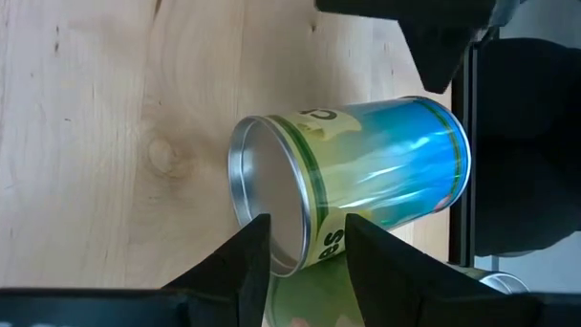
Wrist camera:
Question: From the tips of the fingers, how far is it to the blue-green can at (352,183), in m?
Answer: About 0.023 m straight-line.

